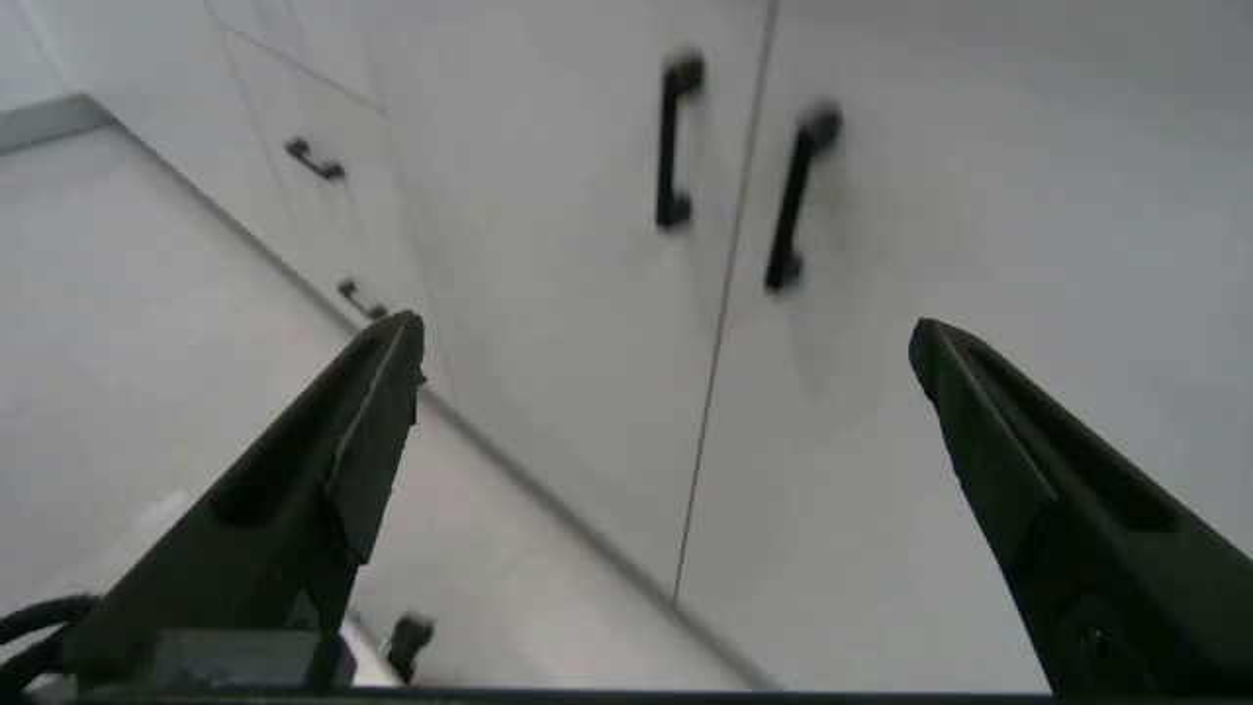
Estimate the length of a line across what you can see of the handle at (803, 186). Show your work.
Real size ≈ 10.1 cm
Edge pixels: (773, 290), (827, 104)
Size in the image = sqrt((827 - 773)^2 + (290 - 104)^2) = 194 px
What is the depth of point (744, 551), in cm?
55.9
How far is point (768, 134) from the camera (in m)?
0.325
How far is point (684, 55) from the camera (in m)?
0.327
